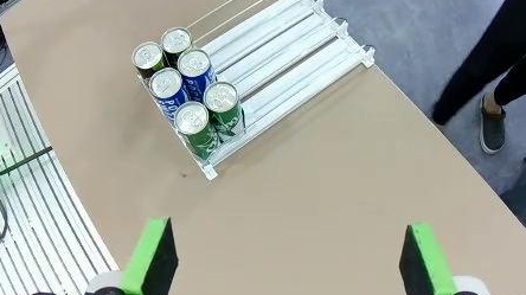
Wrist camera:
viewer distance to the blue beverage can at x=193, y=63 (m) = 0.646
distance between the green can at x=193, y=124 and the blue beverage can at x=193, y=63 (m) = 0.103
the green can at x=193, y=124 width estimate (m) = 0.045
depth at the green can at x=193, y=124 (m) = 0.606
